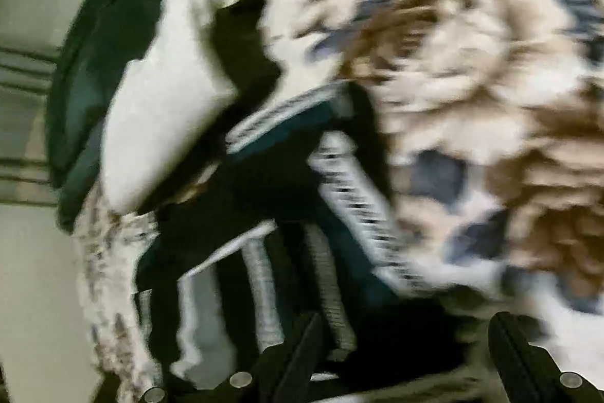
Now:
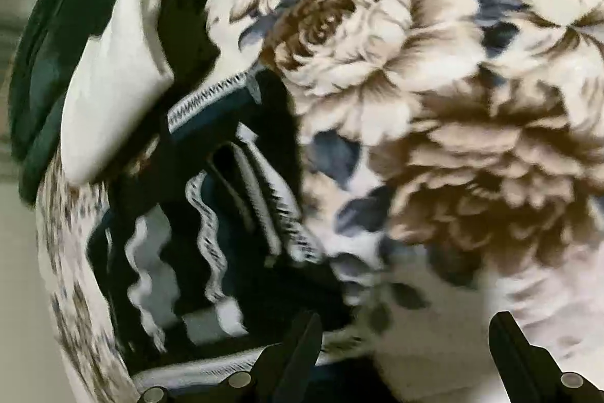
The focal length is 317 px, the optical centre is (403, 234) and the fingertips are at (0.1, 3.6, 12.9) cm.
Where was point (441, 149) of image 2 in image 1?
[558, 166]
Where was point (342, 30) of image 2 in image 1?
[430, 43]
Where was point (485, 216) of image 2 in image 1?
out of view
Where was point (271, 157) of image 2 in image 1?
[361, 179]
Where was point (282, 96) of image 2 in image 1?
[367, 113]
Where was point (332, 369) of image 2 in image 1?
out of view
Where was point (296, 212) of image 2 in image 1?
[397, 240]
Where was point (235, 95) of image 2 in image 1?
[312, 112]
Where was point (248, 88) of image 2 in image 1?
[330, 102]
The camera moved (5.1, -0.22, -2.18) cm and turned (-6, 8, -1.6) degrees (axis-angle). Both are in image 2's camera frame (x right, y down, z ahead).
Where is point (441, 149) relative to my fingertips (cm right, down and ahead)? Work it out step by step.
Same point in image 1: (558, 166)
Lens distortion: too large to triangulate
Depth ≈ 21.8 cm
Right of the camera ≈ 2.6 cm
Down from the camera ≈ -6.0 cm
Offset = (right, down, depth) − fingertips = (2.6, -6.0, 21.8) − (0.1, 3.6, 12.9) = (2.5, -9.6, 8.9) cm
Would closing now pinch that exact spot? no
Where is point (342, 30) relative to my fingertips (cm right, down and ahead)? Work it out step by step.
Same point in image 1: (430, 43)
Lens distortion: too large to triangulate
Depth ≈ 23.7 cm
Right of the camera ≈ -5.5 cm
Down from the camera ≈ -18.2 cm
Offset = (right, down, depth) − fingertips = (-5.5, -18.2, 23.7) − (0.1, 3.6, 12.9) = (-5.6, -21.8, 10.8) cm
Would closing now pinch that exact spot? no
